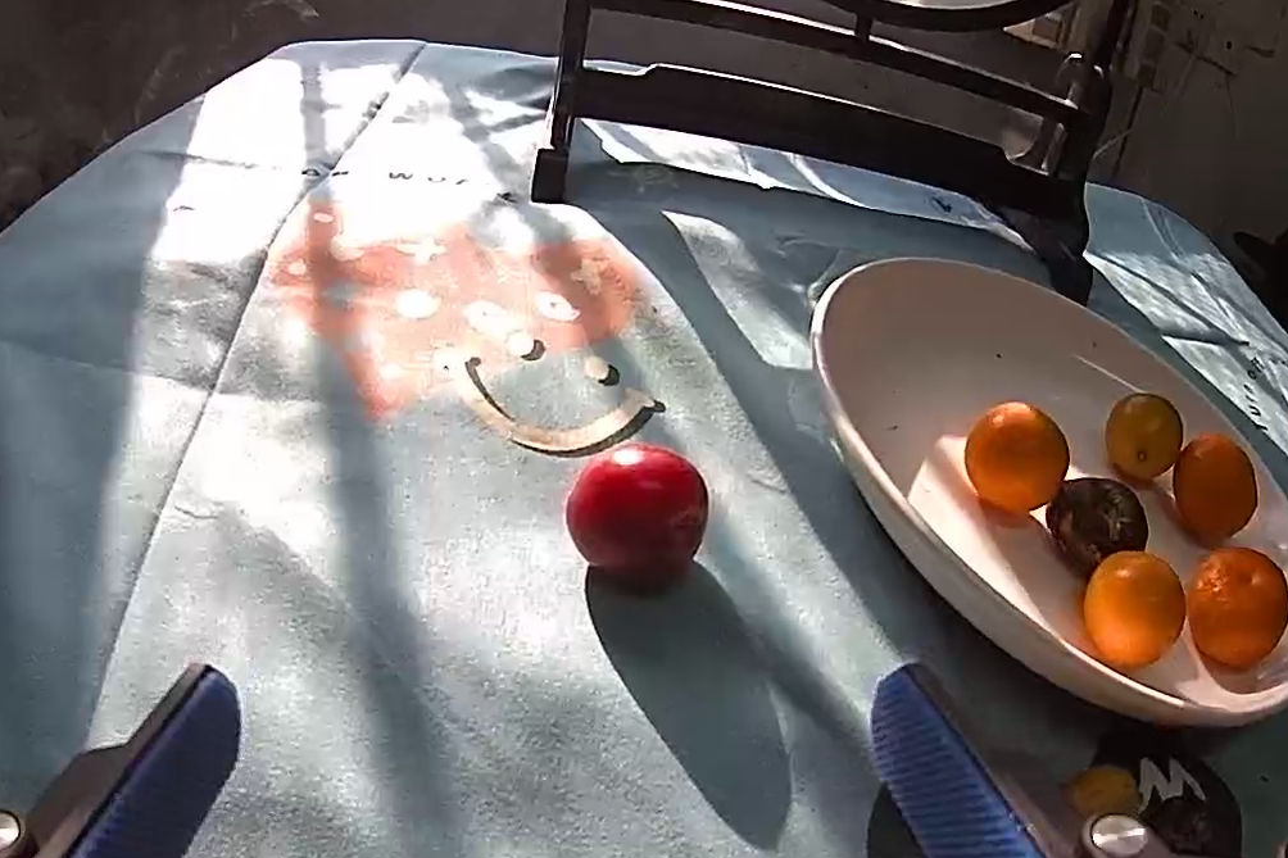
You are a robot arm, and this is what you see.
which is deeper the red fruit at pixel (634, 502) or the white plate at pixel (920, 345)
The white plate.
For a 5 centimetres opening, is the red fruit at pixel (634, 502) narrow enough? Return a boolean.
True
What is the true 3D distance from the red fruit at pixel (634, 502) to the white plate at pixel (920, 345)?
19.1 centimetres.
